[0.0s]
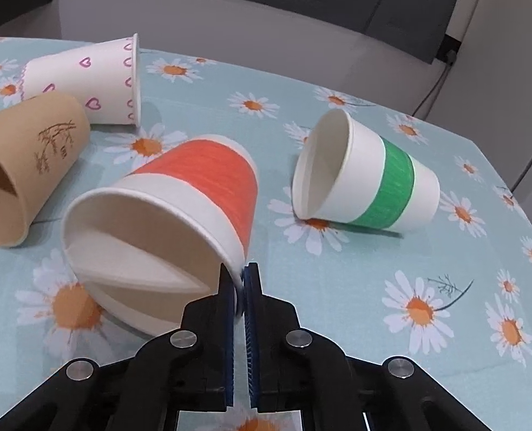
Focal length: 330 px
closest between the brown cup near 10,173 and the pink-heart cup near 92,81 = brown cup
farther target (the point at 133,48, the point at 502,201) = point at 502,201
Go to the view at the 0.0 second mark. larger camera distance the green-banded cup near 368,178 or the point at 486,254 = point at 486,254
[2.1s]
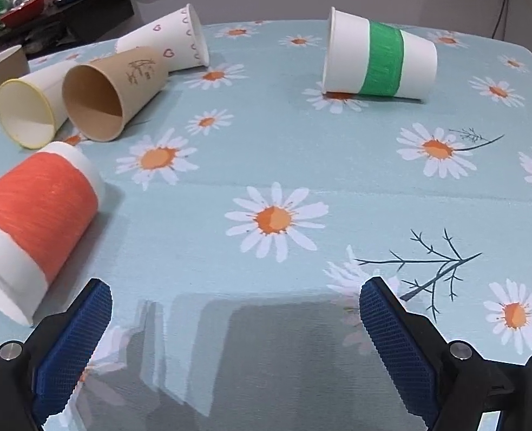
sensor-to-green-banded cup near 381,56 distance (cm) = 22.2
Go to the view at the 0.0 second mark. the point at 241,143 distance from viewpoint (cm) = 27.1
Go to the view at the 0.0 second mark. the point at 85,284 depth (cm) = 12.8
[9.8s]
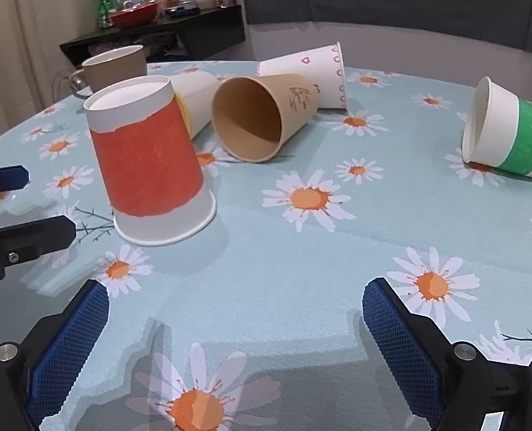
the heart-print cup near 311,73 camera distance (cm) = 30.4
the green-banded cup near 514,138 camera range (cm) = 20.1
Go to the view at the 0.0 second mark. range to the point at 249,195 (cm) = 15.0
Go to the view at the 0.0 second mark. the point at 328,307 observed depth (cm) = 18.4
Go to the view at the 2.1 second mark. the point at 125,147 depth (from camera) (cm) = 24.3
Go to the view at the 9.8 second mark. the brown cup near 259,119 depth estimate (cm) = 30.1
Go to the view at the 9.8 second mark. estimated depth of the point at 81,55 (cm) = 105.5
